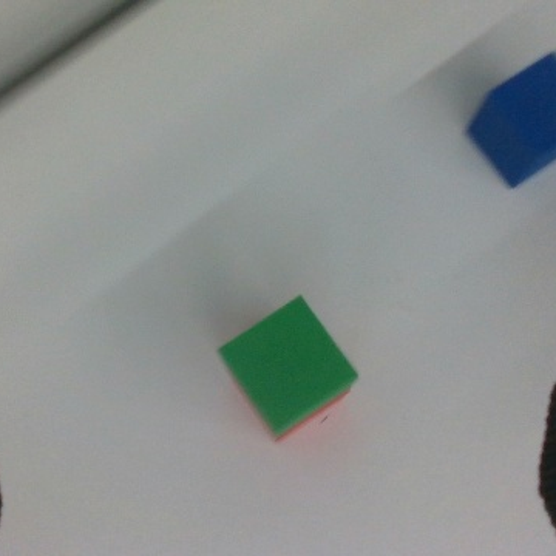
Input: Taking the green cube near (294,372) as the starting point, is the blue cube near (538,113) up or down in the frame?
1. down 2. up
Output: 2. up
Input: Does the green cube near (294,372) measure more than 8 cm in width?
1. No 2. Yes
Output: 1. No
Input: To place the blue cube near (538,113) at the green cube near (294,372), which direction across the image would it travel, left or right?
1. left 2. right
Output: 1. left
